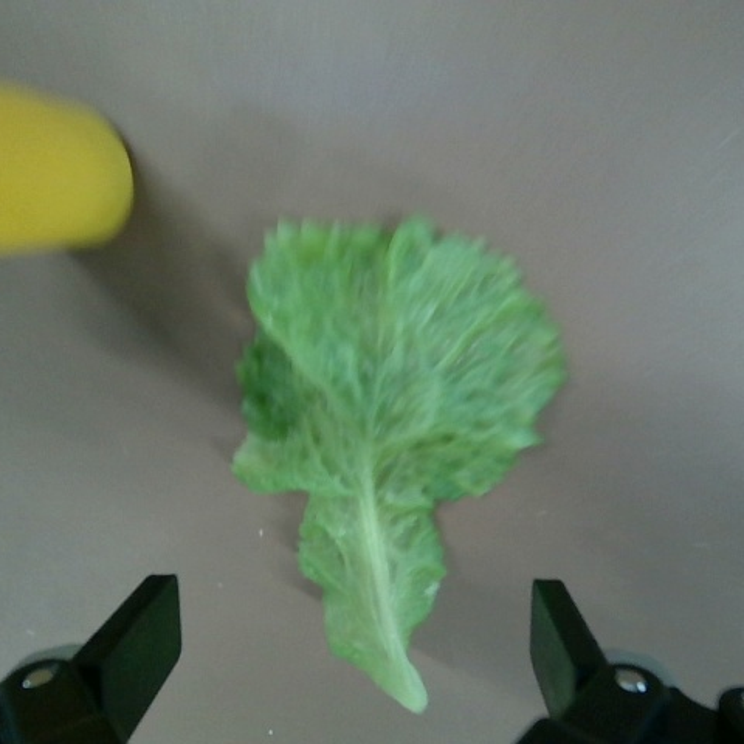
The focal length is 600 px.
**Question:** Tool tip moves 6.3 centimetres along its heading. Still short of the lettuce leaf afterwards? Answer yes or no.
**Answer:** No.

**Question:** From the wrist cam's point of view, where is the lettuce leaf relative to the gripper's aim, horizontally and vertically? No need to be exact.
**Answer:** 1 centimetre right, then 6 centimetres up.

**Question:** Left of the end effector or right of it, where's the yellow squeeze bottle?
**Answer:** Left.

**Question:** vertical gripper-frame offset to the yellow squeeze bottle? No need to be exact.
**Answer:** 11 centimetres up.

